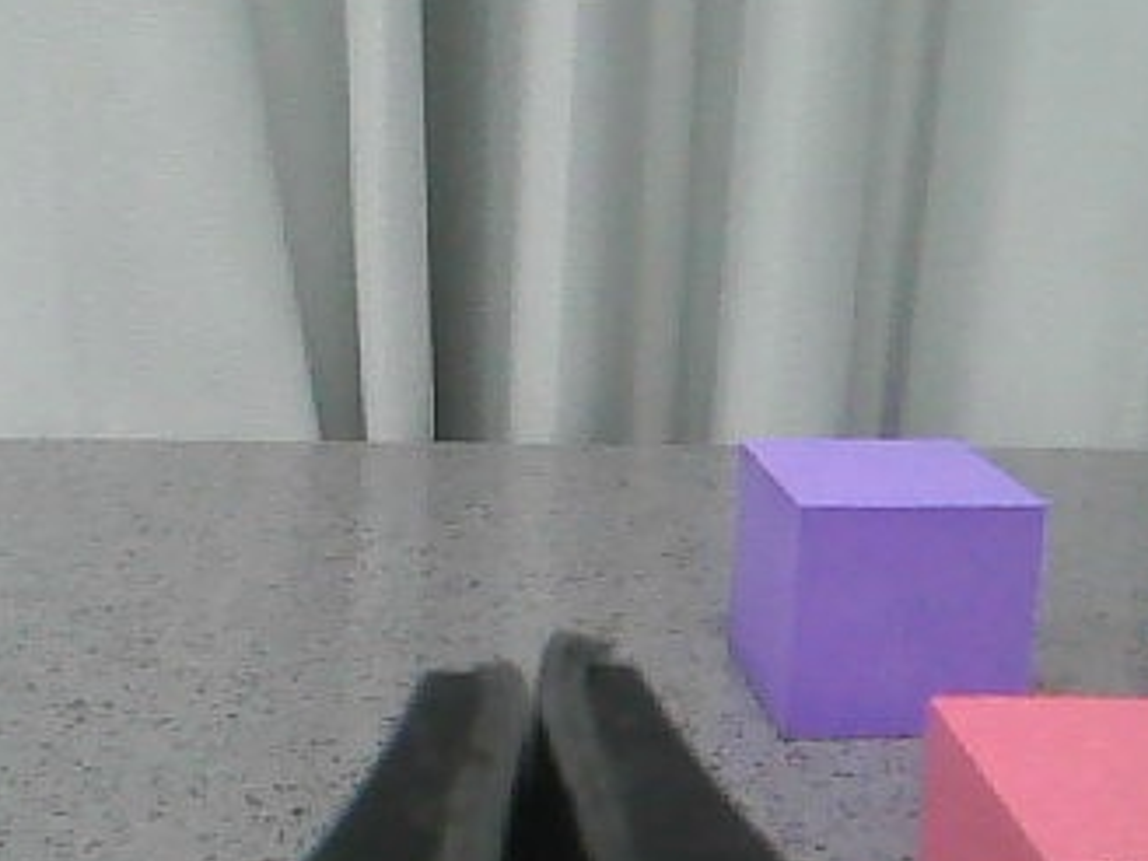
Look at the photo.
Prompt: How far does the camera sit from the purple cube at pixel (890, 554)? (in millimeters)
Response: 409 millimetres

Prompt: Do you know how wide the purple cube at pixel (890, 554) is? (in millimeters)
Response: 80 millimetres

